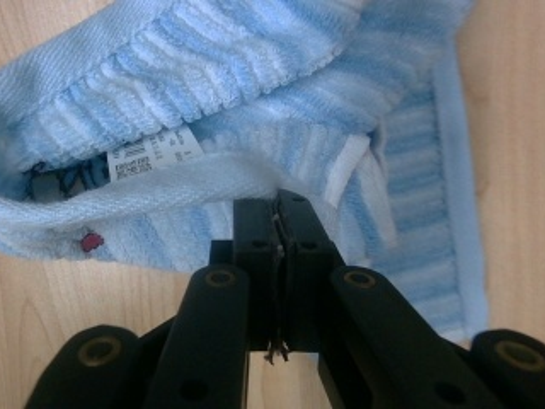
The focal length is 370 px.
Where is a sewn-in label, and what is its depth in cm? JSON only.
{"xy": [167, 149], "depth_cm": 13.6}
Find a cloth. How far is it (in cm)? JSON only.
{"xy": [200, 46], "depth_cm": 14.3}
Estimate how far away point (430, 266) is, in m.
0.180
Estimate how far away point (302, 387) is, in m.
0.189
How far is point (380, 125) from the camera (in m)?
0.165
